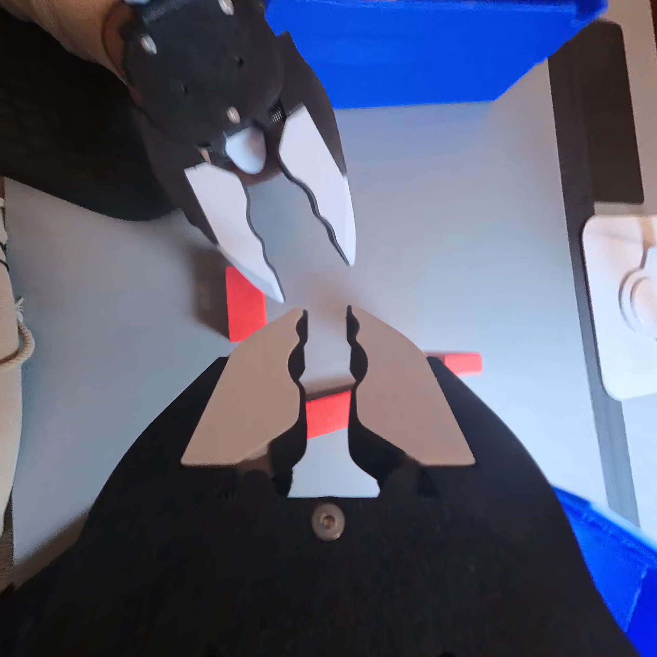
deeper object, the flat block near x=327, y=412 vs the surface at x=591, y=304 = the surface at x=591, y=304
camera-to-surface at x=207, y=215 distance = 159 mm
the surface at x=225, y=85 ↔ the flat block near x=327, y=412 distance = 228 mm
